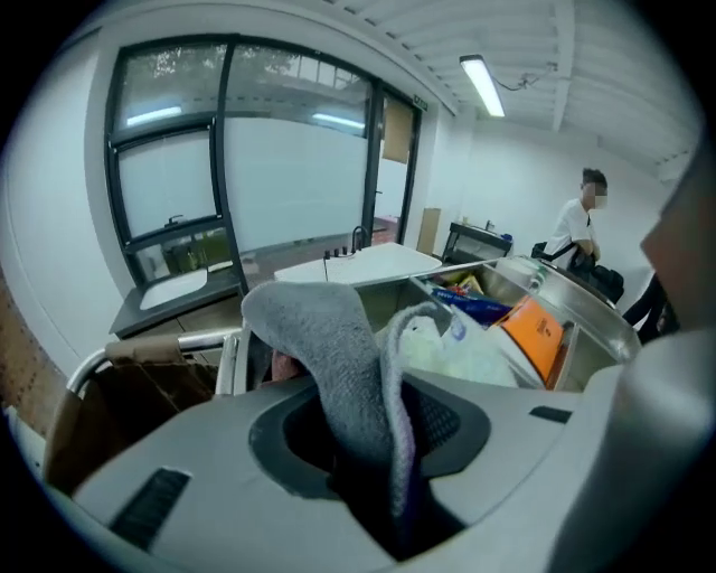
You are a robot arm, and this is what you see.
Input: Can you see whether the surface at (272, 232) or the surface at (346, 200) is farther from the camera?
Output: surface at (346, 200)
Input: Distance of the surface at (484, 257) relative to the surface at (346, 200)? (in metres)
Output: 2.44
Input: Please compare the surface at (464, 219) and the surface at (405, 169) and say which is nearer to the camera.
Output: surface at (405, 169)
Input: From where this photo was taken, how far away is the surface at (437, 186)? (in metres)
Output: 2.31
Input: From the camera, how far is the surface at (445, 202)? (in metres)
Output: 2.58
